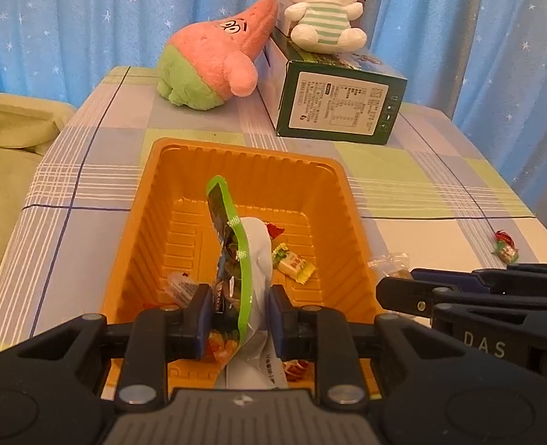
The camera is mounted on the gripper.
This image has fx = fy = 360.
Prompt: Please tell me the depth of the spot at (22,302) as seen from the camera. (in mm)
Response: 265mm.

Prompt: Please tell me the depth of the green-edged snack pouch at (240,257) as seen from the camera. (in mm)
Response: 132mm.

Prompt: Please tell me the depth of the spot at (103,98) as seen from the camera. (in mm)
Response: 545mm.

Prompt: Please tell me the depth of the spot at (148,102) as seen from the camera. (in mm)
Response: 562mm.

